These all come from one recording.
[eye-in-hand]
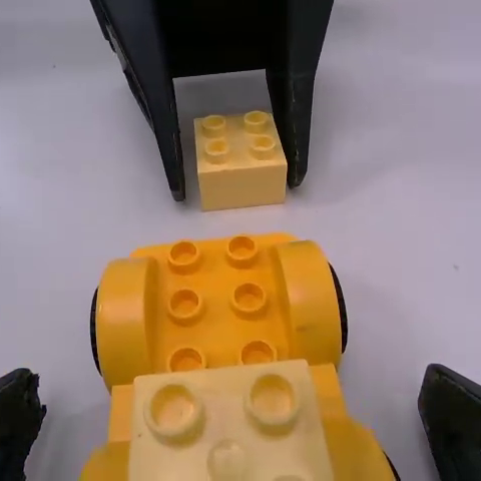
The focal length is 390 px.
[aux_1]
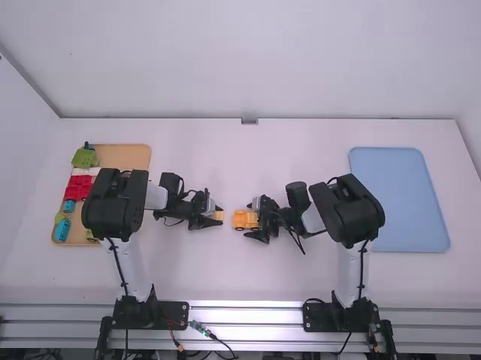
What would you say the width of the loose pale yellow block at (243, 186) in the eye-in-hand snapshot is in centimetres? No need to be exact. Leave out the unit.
3

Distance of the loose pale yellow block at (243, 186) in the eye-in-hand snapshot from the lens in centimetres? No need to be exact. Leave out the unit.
15

